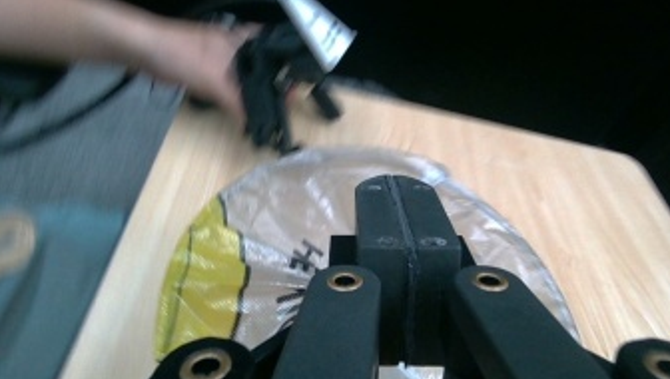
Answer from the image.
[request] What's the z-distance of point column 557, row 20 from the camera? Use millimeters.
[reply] Roughly 1126 mm from the viewpoint.
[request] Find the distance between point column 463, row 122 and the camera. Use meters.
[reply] About 0.541 m from the camera.
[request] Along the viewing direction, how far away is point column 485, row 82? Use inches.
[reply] Point column 485, row 82 sits about 49.7 in away.
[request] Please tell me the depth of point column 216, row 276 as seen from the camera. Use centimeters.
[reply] That's 16.0 cm.
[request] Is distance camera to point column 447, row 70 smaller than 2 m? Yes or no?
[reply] Yes.
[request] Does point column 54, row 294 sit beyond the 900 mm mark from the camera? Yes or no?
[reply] No.
